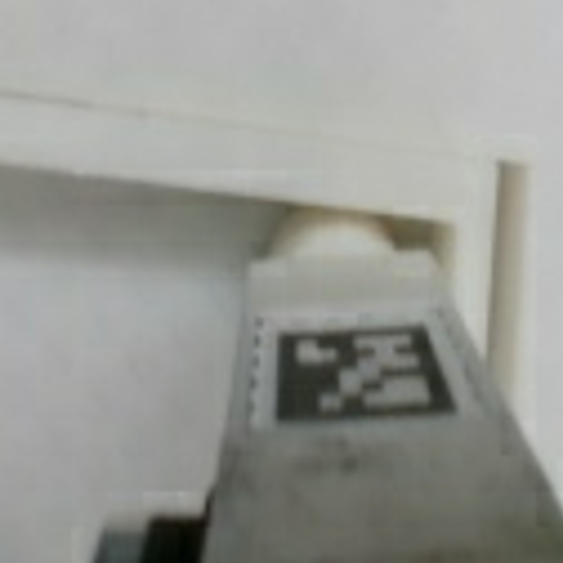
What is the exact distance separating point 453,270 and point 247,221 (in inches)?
1.81

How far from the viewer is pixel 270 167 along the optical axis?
12.1 cm

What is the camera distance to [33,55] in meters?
0.121

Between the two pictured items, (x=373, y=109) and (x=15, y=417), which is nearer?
(x=373, y=109)

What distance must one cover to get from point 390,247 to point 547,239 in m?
0.028

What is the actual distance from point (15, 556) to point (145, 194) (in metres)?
0.054

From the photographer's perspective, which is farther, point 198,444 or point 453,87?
point 198,444

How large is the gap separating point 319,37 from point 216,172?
0.022 meters

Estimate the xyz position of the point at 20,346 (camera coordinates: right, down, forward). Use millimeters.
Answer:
(-55, 8, 155)

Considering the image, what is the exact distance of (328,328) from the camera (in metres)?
0.094

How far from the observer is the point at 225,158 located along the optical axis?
0.399 ft

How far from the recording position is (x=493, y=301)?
126mm

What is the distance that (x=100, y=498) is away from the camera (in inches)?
6.25

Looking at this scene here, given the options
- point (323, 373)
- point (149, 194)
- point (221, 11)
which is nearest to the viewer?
point (323, 373)

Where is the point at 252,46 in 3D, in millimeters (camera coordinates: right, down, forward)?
(-5, -22, 119)

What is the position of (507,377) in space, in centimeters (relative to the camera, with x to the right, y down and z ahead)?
(4.1, 1.0, 12.7)

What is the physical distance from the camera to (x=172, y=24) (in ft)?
0.390

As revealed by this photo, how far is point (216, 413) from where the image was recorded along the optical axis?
0.510 feet

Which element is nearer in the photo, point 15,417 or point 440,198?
point 440,198

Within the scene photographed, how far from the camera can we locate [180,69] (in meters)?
0.120

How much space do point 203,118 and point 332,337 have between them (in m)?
0.041

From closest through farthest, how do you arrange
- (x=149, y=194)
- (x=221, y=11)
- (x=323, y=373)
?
(x=323, y=373)
(x=221, y=11)
(x=149, y=194)

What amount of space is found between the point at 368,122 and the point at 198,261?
1.84 inches
